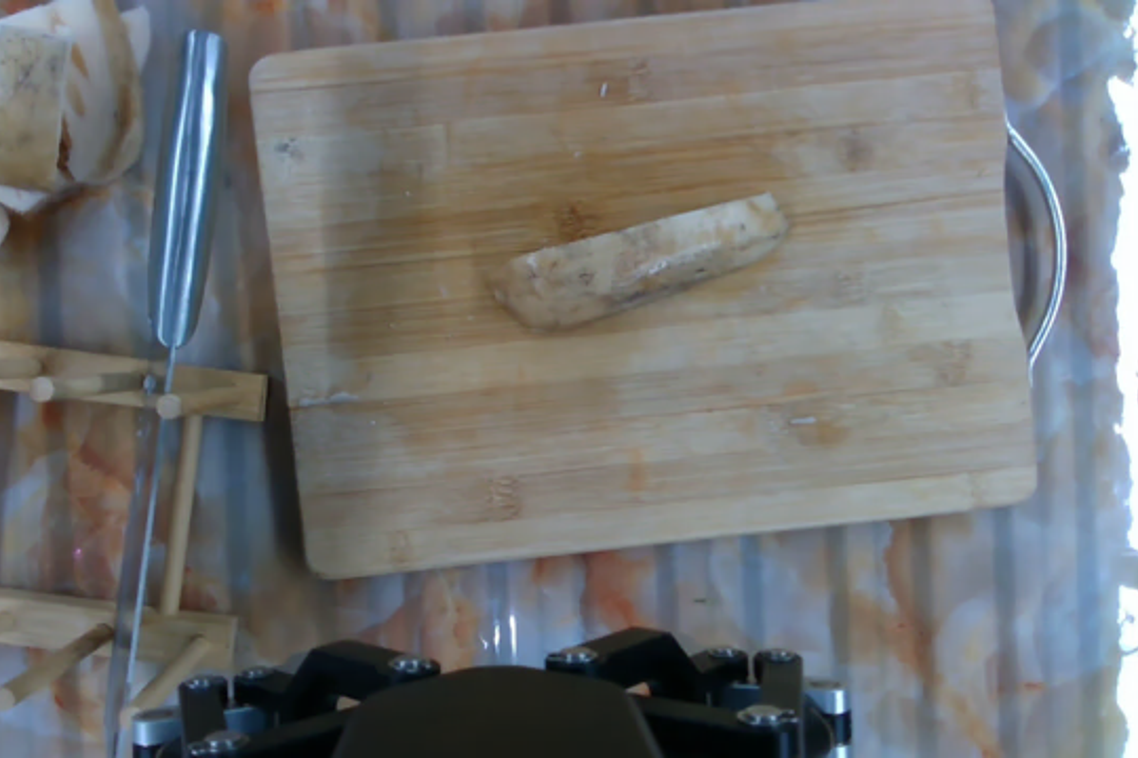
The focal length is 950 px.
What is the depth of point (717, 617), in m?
0.452
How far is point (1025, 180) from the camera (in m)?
0.449
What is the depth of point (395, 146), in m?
0.428
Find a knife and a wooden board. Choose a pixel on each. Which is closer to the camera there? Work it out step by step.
Knife: at (194, 114), depth ≈ 35.0 cm
Wooden board: at (799, 399), depth ≈ 43.4 cm
Comparison: 35.0 < 43.4
Closer: knife
